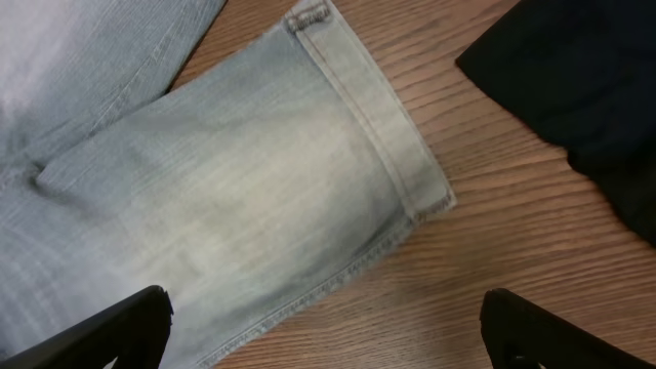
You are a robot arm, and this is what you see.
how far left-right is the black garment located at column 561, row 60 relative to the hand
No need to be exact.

Right 16 cm.

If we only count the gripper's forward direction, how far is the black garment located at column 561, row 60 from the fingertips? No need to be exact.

17 cm.

